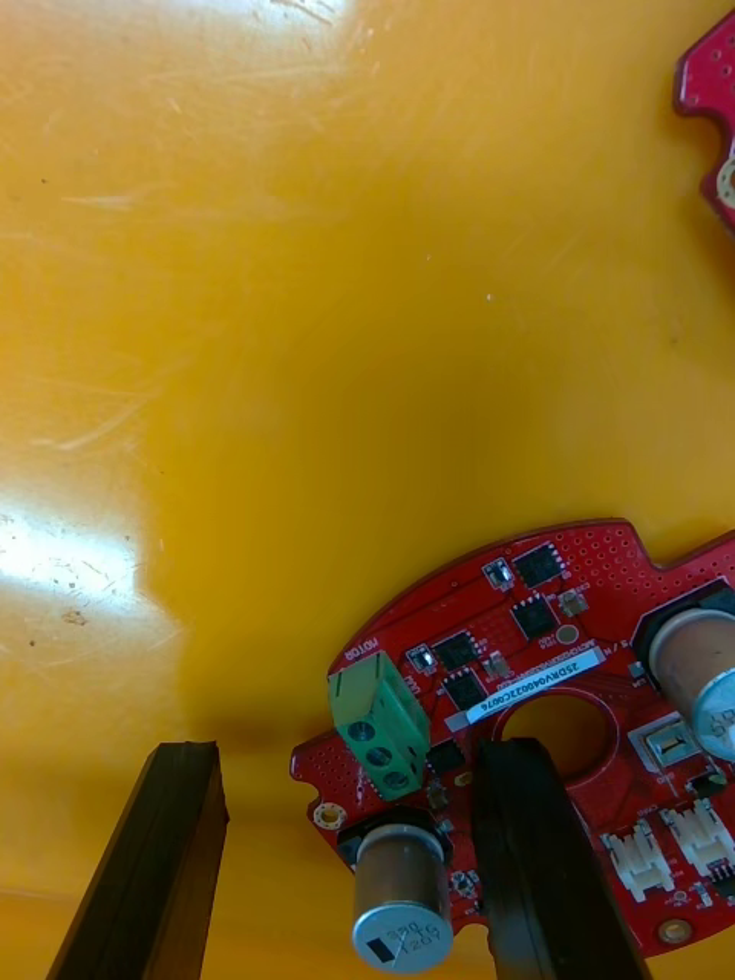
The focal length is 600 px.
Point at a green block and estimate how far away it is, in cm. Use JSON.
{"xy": [377, 725], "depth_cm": 9.1}
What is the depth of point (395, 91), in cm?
6.8
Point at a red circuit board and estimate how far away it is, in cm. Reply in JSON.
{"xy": [521, 672], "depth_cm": 9.8}
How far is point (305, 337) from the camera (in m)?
0.080
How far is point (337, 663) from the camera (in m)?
0.101
